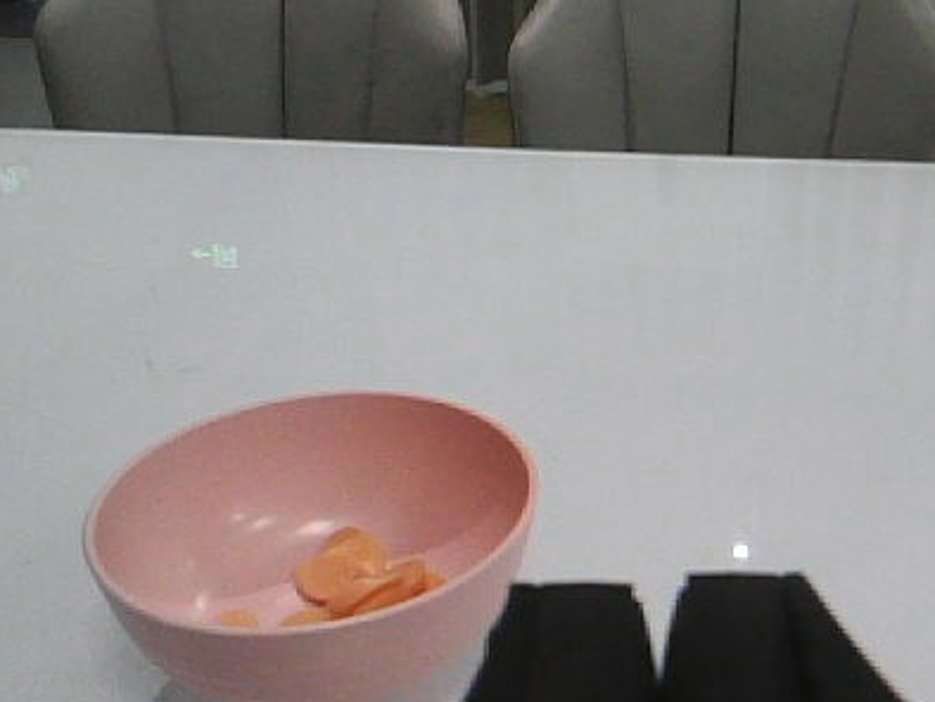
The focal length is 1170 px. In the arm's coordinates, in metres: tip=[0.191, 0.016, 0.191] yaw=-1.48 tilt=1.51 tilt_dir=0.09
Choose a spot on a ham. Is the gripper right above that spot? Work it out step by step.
Ham: pixel (354, 579)
Spot straight below the gripper: (660, 668)
Gap right in the image ≈ -0.105 m
Gap up in the image ≈ 0.243 m
Image right, in the arm's axes = (cos(yaw), sin(yaw)) = (cos(-1.48), sin(-1.48)) = (0.091, -0.996)
Image up, in the arm's axes = (-sin(yaw), cos(yaw)) = (0.996, 0.091)
Move = gap right × image right + gap up × image up = -0.105 × (0.091, -0.996) + 0.243 × (0.996, 0.091) = (0.232, 0.127) m
Goal = tip + move = (0.191, 0.016) + (0.232, 0.127) = (0.423, 0.143) m
Length of the move = √(0.232² + 0.127²) = 0.264 m
Lined up (within 0.02 m)? 0.264 ≥ 0.02, so no
